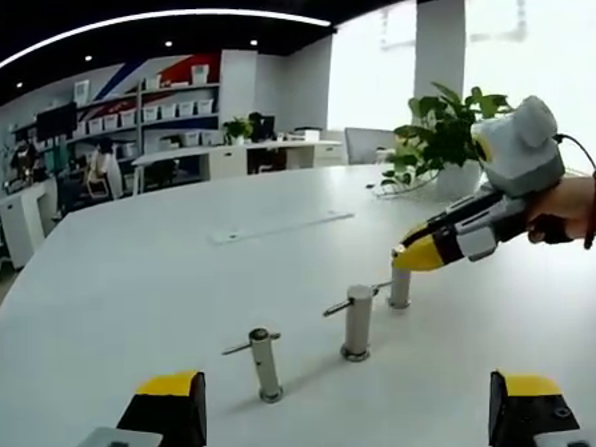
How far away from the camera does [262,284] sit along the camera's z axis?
0.336 metres

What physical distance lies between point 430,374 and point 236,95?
220.55 inches

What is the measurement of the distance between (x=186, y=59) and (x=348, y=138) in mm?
4662

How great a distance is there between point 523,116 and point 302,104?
17.049 feet

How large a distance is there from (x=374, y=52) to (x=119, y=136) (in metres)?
4.312

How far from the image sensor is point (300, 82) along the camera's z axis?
4869mm

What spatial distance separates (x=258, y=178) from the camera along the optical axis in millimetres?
1026

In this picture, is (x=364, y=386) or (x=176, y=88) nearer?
(x=364, y=386)

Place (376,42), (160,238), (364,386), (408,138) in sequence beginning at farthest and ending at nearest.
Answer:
(376,42), (408,138), (160,238), (364,386)

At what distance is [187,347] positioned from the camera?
0.232 metres

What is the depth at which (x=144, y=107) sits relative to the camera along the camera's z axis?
423.8 centimetres

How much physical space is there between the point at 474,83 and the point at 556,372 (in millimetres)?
2747

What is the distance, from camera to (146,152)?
4436mm

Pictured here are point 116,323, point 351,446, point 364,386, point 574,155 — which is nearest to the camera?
point 351,446

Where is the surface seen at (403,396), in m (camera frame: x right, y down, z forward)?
(0.076, 0.130, 0.172)

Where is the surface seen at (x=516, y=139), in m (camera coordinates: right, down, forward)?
(0.166, -0.072, 0.165)

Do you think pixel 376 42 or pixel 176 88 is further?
pixel 176 88

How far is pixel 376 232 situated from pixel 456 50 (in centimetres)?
267.1

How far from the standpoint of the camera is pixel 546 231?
189 millimetres

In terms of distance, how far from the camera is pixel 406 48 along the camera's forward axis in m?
2.719

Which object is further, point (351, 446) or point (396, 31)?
point (396, 31)

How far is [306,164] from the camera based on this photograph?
3525 millimetres

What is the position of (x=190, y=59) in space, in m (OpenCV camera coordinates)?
(-2.192, -3.183, 4.539)
